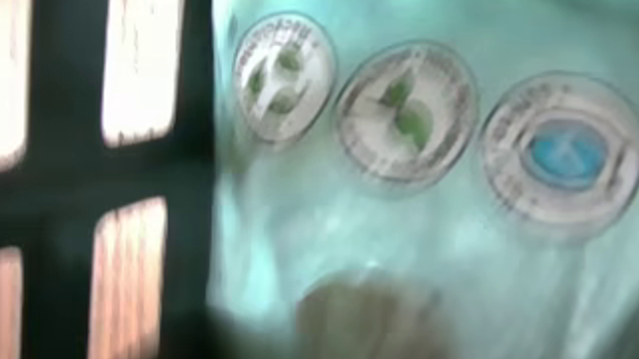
The distance between the lens and the spot at x=146, y=34 is 0.080 meters.
Of the pair the spot at x=520, y=294 and the spot at x=130, y=286, the one farther out is the spot at x=130, y=286.
Measured from the camera, the spot at x=508, y=74 is 0.069 meters away.
Measured from the camera, the spot at x=290, y=18 is 0.077 meters away.
